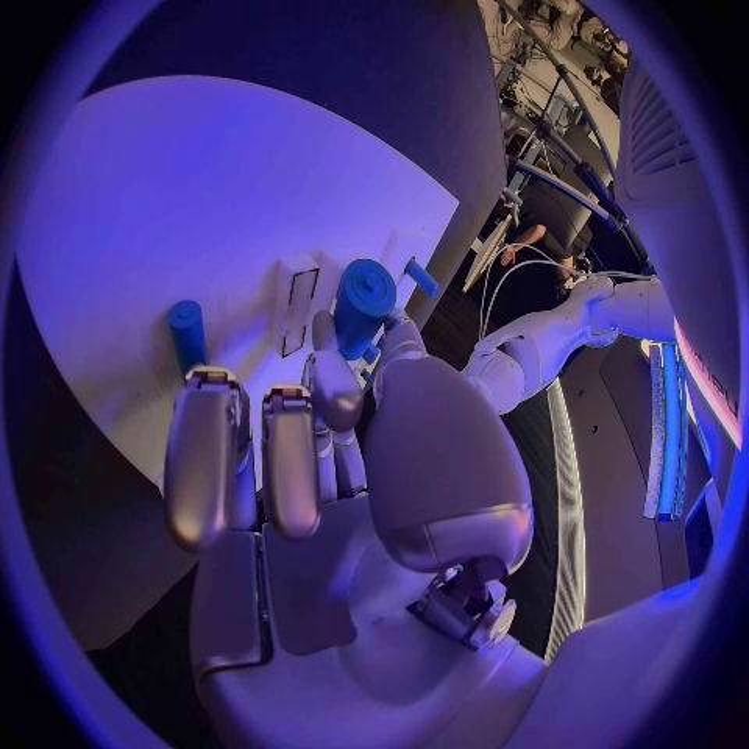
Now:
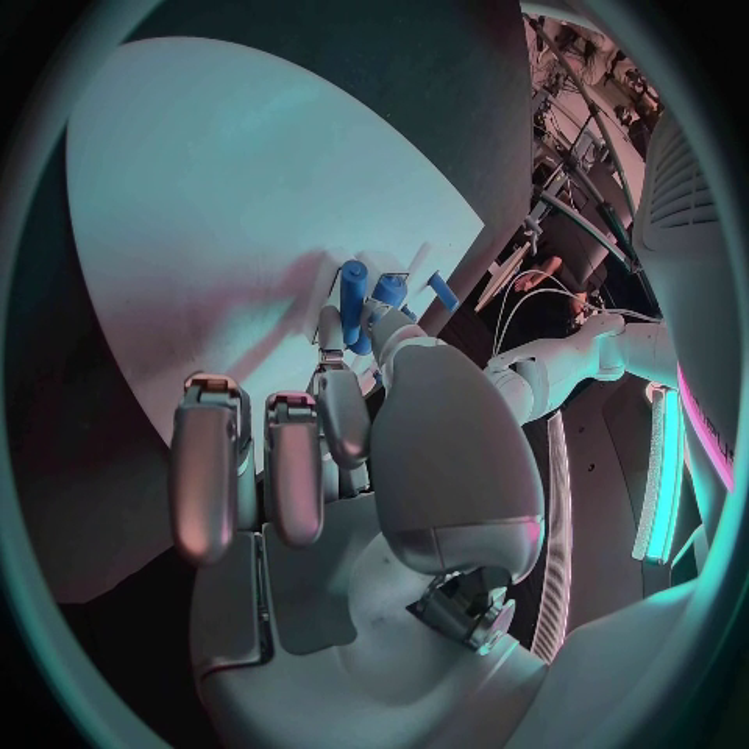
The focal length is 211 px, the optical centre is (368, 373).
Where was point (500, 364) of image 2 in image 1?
[487, 347]
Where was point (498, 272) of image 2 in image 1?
[482, 248]
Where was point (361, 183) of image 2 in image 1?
[307, 181]
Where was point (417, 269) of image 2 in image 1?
[389, 258]
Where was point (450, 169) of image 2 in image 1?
[410, 148]
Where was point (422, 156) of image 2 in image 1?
[375, 139]
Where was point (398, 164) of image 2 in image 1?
[348, 153]
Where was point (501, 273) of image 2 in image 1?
[486, 249]
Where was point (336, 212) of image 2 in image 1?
[284, 218]
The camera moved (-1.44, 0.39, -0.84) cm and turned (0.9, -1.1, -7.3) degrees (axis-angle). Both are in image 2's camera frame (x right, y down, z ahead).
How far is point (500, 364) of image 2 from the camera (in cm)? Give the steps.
In image 1: (487, 347)
Lens distortion: too large to triangulate
Depth by eye: about 33.3 cm
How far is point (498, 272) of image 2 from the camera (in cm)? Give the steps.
In image 1: (482, 248)
Lens distortion: too large to triangulate
Depth by eye: about 141.9 cm
